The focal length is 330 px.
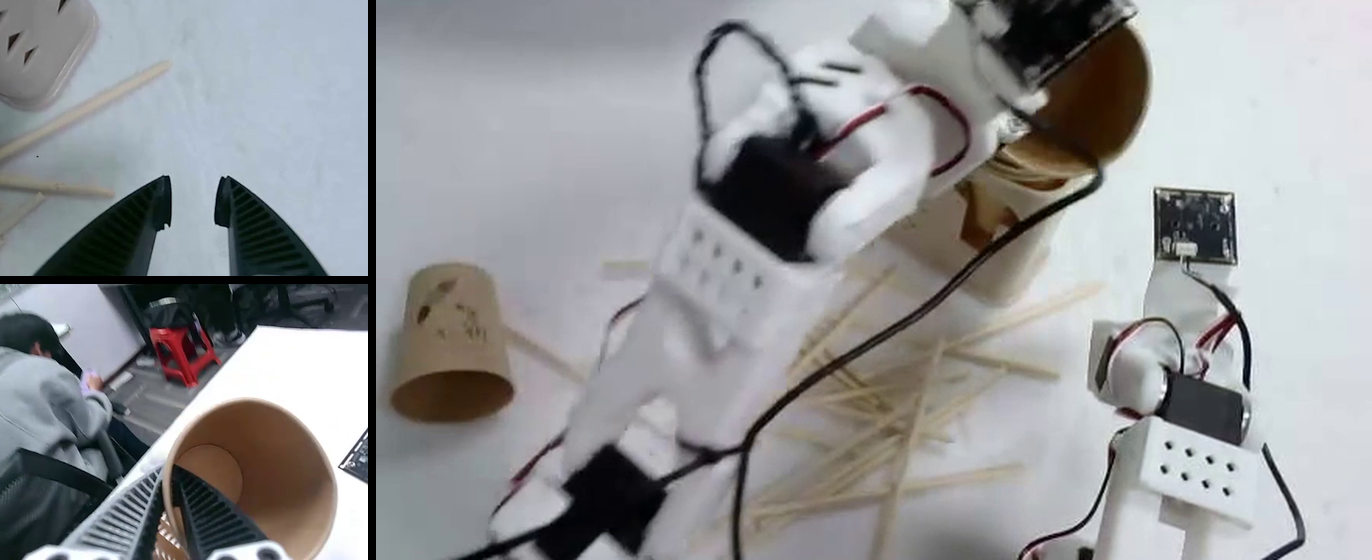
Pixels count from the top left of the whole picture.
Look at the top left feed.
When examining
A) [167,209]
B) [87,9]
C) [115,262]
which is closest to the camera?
[115,262]

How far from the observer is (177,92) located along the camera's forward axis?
0.660ft

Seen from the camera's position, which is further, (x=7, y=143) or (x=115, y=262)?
(x=7, y=143)

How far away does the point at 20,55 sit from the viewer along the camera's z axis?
0.141 m

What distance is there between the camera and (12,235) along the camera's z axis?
0.182 m

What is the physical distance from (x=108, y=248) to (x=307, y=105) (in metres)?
0.161

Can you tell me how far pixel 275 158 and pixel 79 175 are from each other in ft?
0.382

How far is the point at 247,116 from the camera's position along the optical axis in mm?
204

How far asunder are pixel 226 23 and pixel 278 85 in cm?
5.1

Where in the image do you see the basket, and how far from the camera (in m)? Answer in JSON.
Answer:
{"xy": [17, 29], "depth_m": 0.129}

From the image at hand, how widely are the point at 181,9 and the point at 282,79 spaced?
7.6 cm

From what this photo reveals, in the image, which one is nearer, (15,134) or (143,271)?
(143,271)

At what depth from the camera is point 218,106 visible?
0.666ft

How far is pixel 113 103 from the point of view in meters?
0.197

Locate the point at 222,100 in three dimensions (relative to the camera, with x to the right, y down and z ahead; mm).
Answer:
(23, -23, 203)

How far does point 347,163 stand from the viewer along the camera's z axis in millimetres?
207

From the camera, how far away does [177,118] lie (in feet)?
0.654

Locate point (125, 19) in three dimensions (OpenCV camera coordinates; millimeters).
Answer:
(-35, -72, 204)
